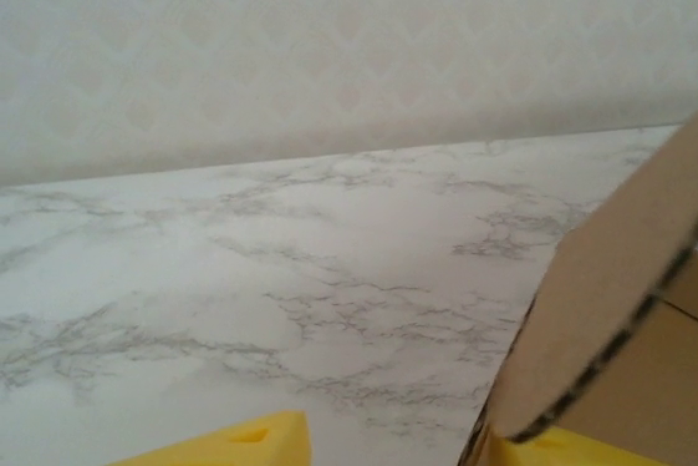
**Question:** Is the separation between the marble and the tool tip below 600 mm? True or false?
**Answer:** true

